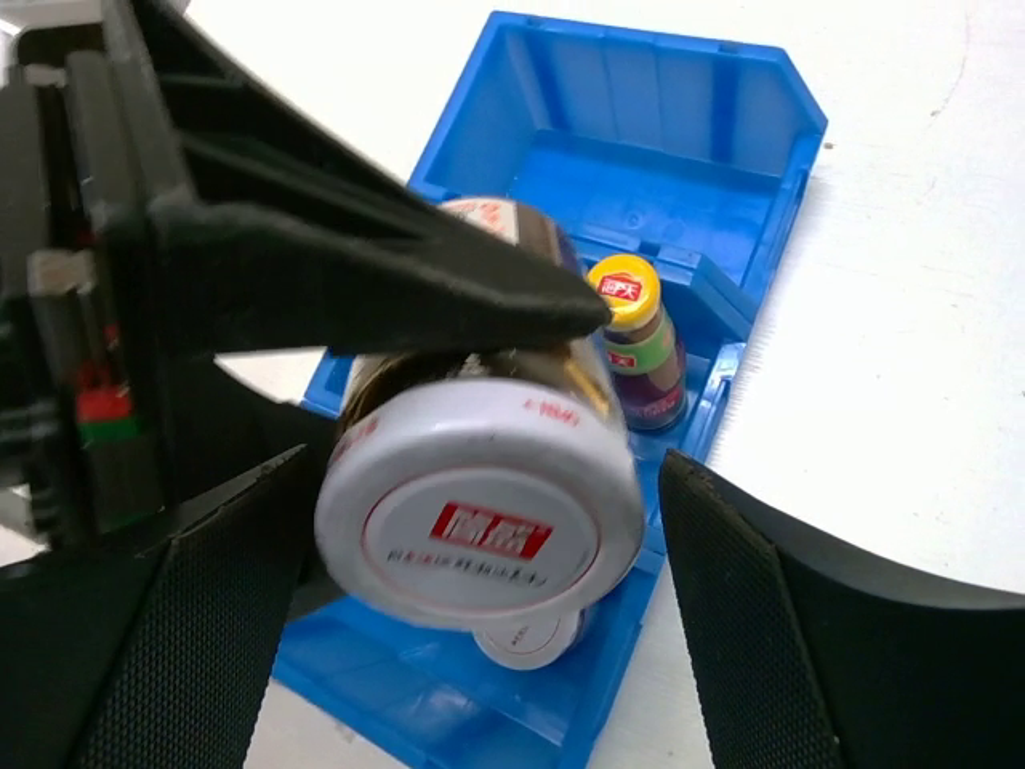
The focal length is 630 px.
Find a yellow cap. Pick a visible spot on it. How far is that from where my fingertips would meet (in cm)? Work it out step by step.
Where the fingertips would meet: pixel (486, 464), depth ~ 14.9 cm
Yellow cap: pixel (625, 279), depth ~ 27.2 cm
Ahead = object depth - fingertip depth = 27.2 - 14.9 = 12.3 cm
Right of the fingertips ~ 5.5 cm
Down from the fingertips ~ -6.6 cm
Distance = sqrt(ahead**2 + right**2 + down**2) = sqrt(12.3**2 + 5.5**2 + (-6.6)**2) = 15.0 cm
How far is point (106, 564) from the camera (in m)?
0.079
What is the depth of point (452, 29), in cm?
59.2
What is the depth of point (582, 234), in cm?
37.2
